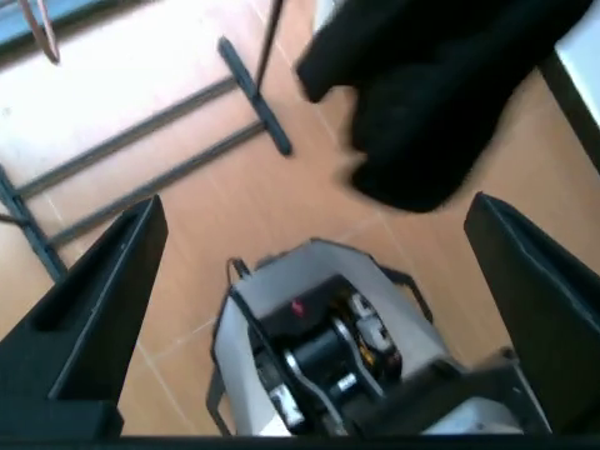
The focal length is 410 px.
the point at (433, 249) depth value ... 1.328 m
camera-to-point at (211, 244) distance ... 1.191 m
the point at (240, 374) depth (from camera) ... 0.930 m
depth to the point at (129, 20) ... 1.196 m
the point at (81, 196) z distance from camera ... 1.130 m
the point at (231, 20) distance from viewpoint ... 1.262 m
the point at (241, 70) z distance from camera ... 1.227 m
